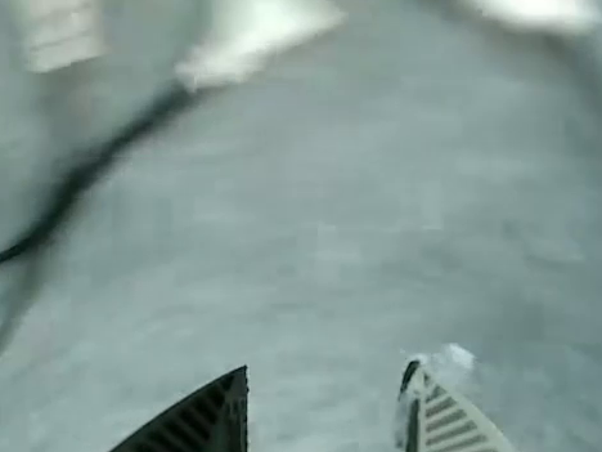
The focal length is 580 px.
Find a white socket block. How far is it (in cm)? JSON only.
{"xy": [61, 23], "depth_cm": 18.2}
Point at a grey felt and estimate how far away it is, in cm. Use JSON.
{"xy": [409, 191], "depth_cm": 19.2}
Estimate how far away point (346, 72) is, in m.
0.182
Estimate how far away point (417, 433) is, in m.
0.104
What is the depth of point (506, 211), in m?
0.192
